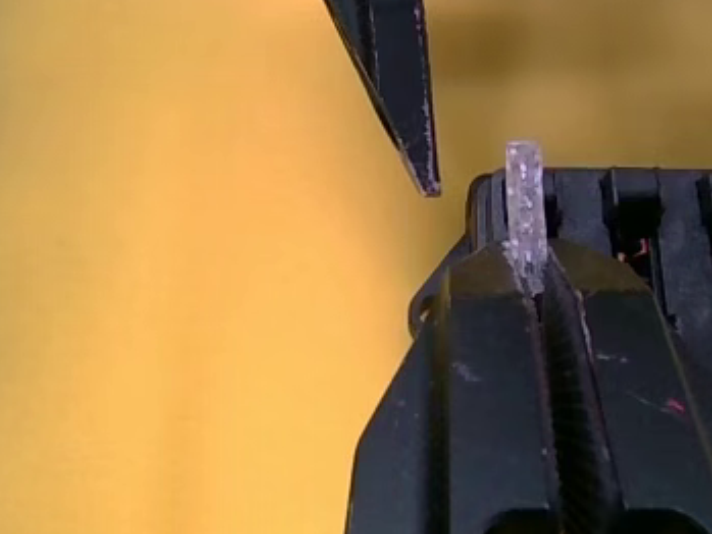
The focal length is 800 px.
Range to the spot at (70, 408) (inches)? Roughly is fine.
The depth is 6 in.
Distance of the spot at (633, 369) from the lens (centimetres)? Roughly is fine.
About 7 cm from the camera.
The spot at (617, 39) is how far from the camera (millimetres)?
Roughly 160 mm from the viewpoint.
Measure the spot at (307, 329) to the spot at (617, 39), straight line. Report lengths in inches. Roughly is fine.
I get 3 in.
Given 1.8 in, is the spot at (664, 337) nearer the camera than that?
Nope.
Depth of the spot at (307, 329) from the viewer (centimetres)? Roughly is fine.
The depth is 14 cm.
